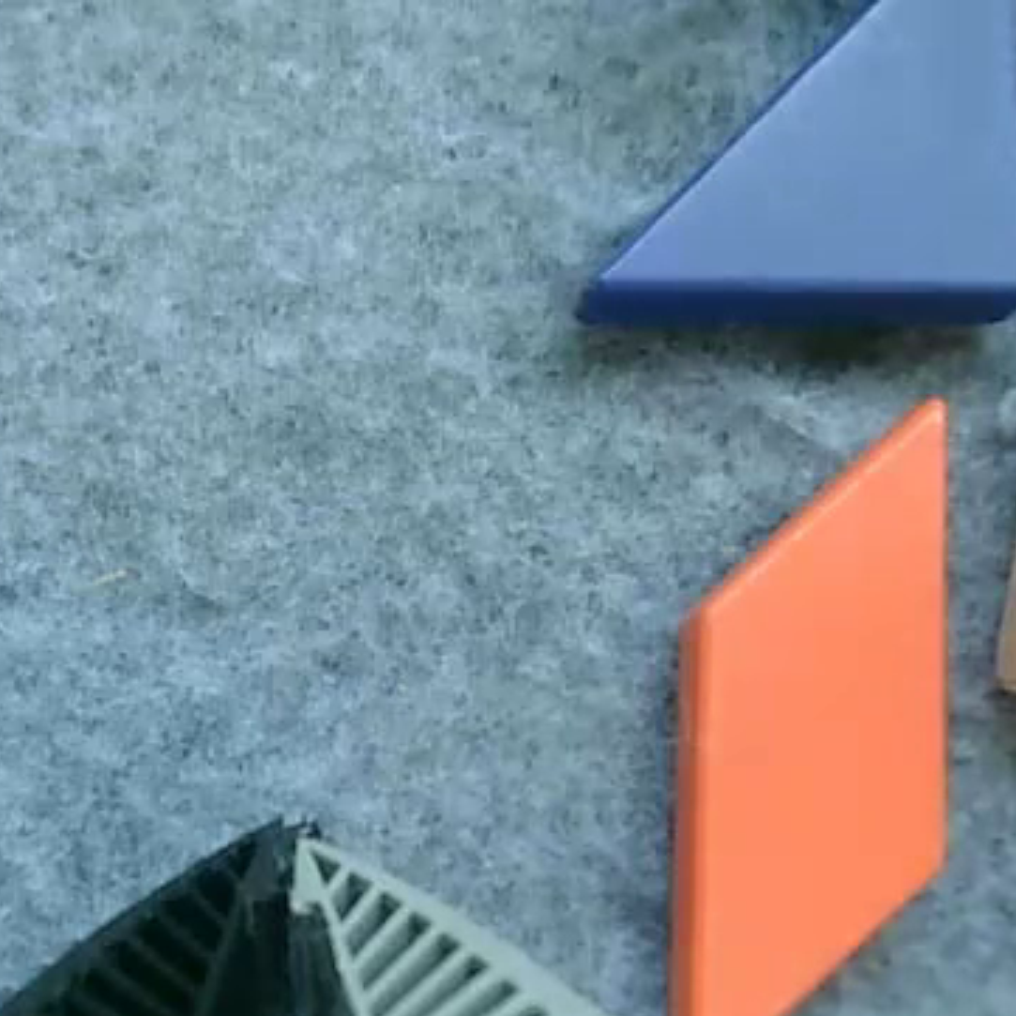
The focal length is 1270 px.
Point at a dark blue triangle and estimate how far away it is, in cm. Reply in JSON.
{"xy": [865, 204], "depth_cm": 13.1}
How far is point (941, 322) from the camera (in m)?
0.135
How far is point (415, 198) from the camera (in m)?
0.140
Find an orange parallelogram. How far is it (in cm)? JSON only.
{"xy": [809, 786], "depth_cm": 12.7}
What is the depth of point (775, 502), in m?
0.138
